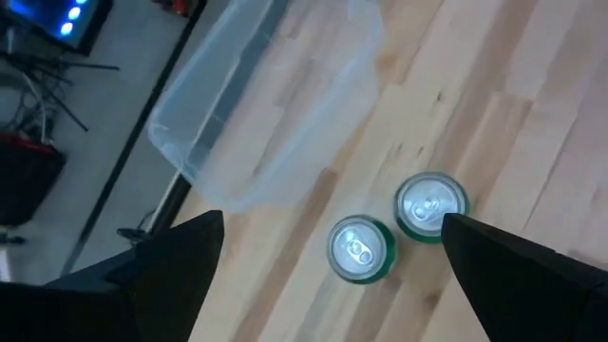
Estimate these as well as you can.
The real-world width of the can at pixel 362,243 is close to 6.2 centimeters.
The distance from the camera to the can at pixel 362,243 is 27.5 centimeters.
